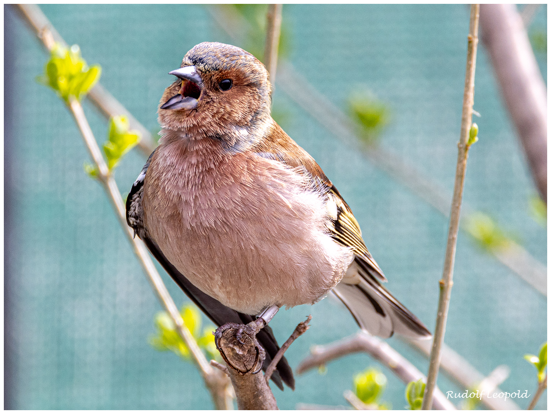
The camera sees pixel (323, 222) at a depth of 31.2 cm.
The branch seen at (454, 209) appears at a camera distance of 28.6 cm.
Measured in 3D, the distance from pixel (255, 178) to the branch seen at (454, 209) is 7.3 cm.
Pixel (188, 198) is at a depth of 28.7 cm.
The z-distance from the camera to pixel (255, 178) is 29.5 cm.
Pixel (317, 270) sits 29.6 cm from the camera.
